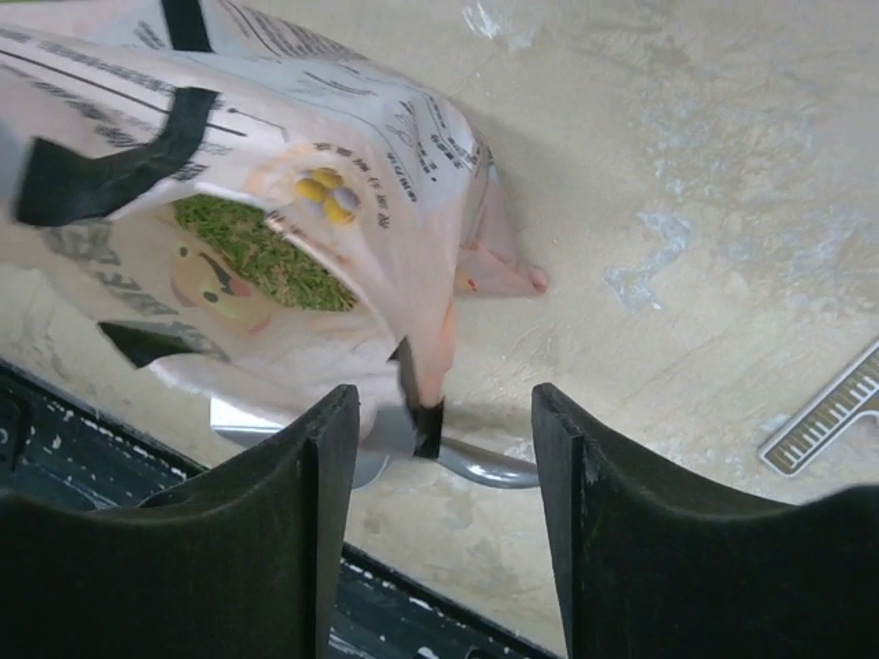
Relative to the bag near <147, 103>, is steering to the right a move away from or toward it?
Away from
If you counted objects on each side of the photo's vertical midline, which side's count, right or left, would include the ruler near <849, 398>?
Right
